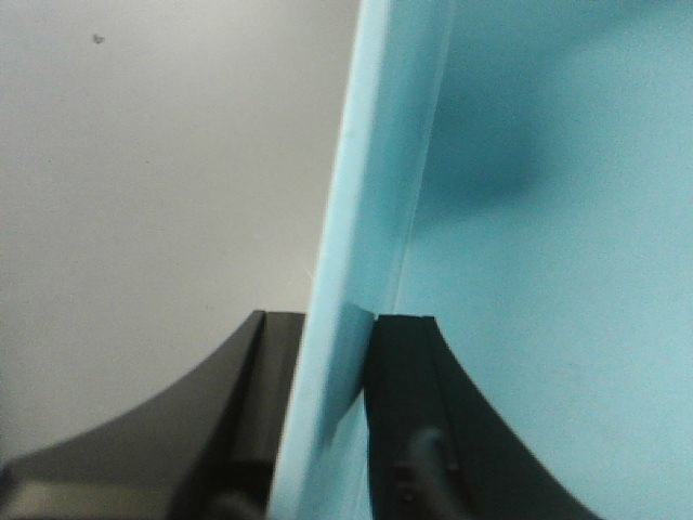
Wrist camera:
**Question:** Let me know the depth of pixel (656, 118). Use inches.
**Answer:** about 7.3 in

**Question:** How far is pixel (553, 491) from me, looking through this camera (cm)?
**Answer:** about 6.6 cm

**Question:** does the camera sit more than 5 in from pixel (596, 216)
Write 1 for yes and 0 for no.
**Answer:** 1

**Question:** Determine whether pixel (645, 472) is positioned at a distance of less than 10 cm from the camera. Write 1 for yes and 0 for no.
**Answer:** 0

